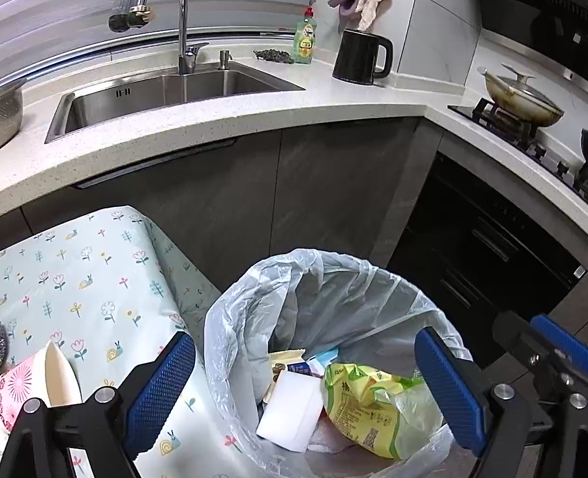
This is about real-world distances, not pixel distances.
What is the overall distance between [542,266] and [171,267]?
0.92m

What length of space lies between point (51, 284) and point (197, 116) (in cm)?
34.3

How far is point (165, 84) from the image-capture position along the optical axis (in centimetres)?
75.0

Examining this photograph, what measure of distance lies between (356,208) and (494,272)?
496 millimetres

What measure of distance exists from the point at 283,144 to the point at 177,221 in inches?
10.31

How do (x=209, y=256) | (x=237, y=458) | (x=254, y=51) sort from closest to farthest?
(x=237, y=458), (x=209, y=256), (x=254, y=51)

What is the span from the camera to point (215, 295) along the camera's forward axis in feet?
1.92

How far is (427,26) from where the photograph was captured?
734mm

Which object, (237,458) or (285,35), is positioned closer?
(237,458)

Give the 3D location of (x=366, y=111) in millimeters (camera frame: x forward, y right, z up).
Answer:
(646, 170, 303)

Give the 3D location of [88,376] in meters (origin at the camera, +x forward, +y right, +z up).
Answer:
(0.195, -0.183, -0.119)

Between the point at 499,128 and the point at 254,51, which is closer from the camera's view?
the point at 499,128

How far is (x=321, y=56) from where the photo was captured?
1017 millimetres

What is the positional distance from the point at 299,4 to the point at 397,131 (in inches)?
27.91

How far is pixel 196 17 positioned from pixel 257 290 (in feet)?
3.27

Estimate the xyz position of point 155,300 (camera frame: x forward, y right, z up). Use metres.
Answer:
(0.265, -0.137, -0.060)

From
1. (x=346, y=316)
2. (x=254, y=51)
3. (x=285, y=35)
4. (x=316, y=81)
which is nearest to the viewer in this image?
(x=346, y=316)

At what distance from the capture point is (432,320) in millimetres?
295

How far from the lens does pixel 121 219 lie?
346 millimetres

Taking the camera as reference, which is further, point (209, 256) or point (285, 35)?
point (285, 35)

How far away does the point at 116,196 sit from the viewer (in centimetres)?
42.5

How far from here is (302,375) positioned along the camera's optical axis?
0.35 meters

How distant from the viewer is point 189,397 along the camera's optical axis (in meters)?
0.20
